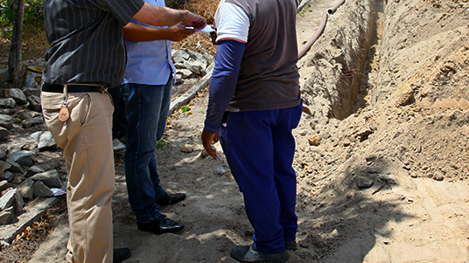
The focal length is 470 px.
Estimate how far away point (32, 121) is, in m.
4.95
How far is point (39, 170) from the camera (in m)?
3.94
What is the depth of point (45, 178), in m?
3.80
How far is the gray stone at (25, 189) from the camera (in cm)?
360.0
